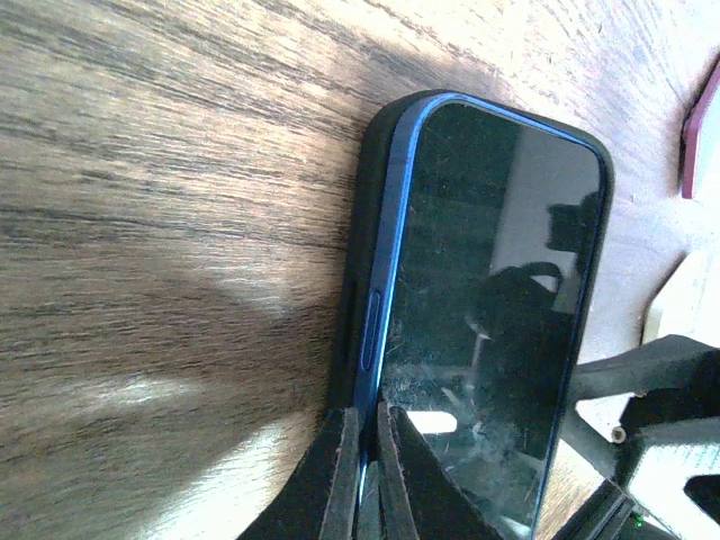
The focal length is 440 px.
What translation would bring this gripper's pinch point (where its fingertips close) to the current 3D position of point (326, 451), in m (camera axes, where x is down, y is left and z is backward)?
(-0.006, 0.007, 0.024)

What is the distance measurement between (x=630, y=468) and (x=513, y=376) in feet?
0.113

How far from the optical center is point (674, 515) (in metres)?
0.111

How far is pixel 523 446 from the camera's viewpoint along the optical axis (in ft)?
0.421

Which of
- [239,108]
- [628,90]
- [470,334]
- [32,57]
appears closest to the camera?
[32,57]

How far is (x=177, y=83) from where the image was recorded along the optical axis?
7.0 centimetres

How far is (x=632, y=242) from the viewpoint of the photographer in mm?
285

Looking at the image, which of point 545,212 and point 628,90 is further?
point 628,90

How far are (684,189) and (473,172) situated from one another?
0.344 metres

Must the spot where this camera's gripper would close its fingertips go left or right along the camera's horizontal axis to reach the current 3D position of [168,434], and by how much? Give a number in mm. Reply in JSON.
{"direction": "left", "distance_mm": 37}

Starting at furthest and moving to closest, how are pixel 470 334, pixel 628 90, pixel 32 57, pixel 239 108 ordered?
pixel 628 90 → pixel 470 334 → pixel 239 108 → pixel 32 57

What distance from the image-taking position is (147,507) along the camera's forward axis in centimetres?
8.1

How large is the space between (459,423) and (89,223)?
9.2cm

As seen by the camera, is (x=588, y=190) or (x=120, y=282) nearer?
(x=120, y=282)

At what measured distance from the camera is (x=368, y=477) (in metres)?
0.094

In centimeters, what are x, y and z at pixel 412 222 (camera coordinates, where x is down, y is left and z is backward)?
(-1.1, -1.0, -9.0)

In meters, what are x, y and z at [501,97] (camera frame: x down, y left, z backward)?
(-0.056, -0.044, -0.140)

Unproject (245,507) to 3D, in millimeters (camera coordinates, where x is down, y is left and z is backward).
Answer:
(52, 26, -97)

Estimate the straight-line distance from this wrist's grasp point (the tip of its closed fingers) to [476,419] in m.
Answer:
0.035

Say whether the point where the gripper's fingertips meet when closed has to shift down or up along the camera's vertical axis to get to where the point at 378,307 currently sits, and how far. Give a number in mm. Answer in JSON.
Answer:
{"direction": "up", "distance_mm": 28}

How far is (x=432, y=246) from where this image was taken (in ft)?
0.310

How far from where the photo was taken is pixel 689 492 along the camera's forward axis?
11.3cm

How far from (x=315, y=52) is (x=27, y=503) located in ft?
0.302

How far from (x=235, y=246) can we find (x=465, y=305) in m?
0.053

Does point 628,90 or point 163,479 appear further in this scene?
point 628,90

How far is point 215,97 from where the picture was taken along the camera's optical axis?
0.246ft

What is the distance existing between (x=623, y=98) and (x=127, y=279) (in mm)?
245
